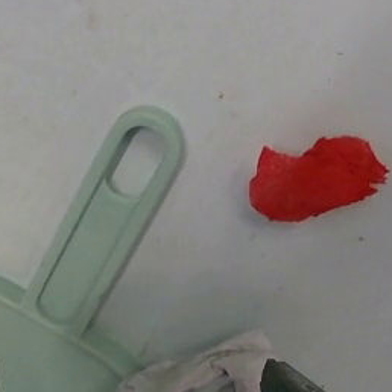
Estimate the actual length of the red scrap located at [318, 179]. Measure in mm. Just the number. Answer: 38
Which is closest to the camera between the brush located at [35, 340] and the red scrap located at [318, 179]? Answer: red scrap
